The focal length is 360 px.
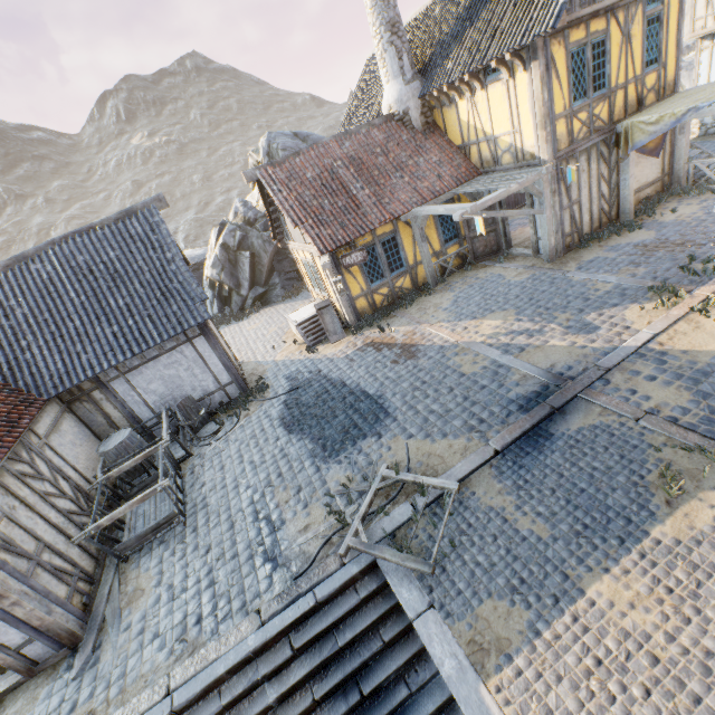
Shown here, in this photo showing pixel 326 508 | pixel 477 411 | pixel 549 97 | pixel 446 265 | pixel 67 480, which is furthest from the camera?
pixel 446 265

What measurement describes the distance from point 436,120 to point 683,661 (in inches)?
595

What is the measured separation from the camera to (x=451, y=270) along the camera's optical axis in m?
13.8

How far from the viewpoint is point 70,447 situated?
8.73m

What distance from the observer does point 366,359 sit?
10758 millimetres

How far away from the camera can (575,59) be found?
9516mm

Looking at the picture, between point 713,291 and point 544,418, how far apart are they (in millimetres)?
5071

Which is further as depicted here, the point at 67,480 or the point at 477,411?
the point at 67,480

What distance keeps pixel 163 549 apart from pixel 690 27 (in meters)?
26.3

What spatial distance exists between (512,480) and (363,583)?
9.38 ft

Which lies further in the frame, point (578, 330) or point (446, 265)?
point (446, 265)

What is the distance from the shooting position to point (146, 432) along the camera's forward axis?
34.0 feet

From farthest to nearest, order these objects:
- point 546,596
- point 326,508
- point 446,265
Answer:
point 446,265
point 326,508
point 546,596

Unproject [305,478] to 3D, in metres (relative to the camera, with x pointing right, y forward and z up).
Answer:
(-1.10, 7.54, -2.56)

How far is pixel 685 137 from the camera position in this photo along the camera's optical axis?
11734 mm

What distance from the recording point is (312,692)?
193 inches

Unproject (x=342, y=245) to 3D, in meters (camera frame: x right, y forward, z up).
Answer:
(-0.47, 11.26, 3.54)

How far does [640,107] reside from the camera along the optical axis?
11.0 metres

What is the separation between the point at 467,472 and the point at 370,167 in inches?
421

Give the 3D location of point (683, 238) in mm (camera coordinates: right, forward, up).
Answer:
(9095, 9984, 3323)

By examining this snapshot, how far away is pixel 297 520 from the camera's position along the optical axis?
22.0 feet

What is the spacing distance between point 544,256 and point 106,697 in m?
14.4
